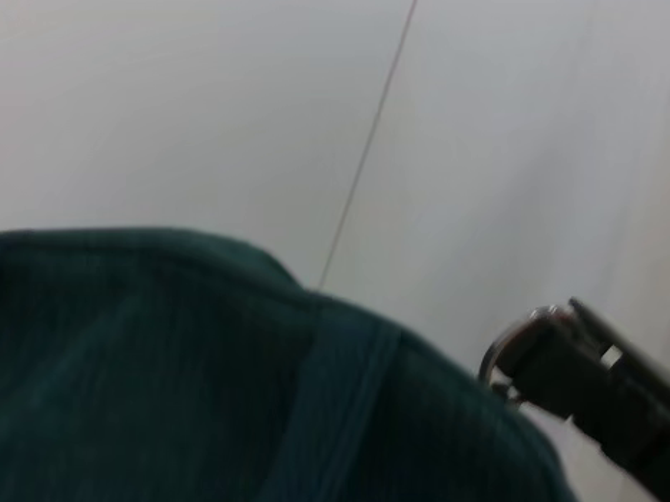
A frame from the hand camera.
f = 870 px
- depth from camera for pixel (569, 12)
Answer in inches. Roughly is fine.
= 42
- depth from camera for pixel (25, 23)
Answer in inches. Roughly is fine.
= 20
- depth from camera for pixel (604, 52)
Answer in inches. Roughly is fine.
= 47
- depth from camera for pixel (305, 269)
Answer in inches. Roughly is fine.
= 30
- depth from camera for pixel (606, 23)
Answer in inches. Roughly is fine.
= 46
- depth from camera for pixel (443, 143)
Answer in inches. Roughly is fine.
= 35
